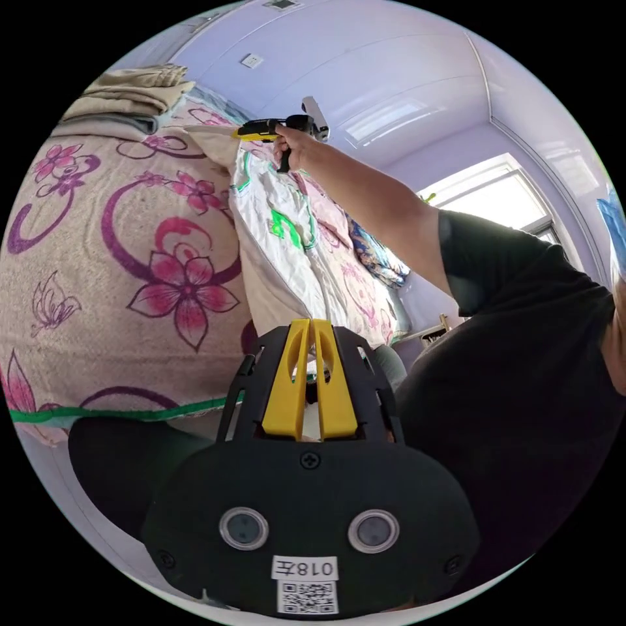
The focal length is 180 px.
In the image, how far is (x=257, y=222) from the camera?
0.437 meters

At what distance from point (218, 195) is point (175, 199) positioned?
139 mm

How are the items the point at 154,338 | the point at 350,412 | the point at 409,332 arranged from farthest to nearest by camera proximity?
the point at 409,332, the point at 154,338, the point at 350,412

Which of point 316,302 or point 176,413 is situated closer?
point 176,413

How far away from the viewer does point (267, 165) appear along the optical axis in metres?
0.608

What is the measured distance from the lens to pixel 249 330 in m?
0.306

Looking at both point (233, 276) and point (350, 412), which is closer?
point (350, 412)

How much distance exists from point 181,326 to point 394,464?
26.7 centimetres

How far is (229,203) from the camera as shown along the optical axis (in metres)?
0.369

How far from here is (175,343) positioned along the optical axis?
0.197m

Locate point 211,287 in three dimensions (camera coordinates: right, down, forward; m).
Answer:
(-0.167, -0.052, 0.266)

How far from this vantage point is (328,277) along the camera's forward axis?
62.7cm

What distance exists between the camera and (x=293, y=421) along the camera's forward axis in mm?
64

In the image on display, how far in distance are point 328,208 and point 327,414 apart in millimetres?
1183

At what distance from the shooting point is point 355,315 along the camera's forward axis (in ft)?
2.345

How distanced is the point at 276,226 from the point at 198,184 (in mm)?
254

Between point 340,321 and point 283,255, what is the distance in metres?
0.264

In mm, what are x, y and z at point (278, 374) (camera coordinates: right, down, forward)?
(-17, 26, 82)

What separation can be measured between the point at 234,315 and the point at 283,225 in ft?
1.289

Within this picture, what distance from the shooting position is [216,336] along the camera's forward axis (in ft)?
0.829

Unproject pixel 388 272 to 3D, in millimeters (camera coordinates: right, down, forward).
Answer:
(567, -362, 1332)

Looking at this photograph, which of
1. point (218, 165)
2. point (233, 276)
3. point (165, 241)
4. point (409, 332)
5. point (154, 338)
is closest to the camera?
point (154, 338)

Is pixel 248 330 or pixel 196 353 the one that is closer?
pixel 196 353
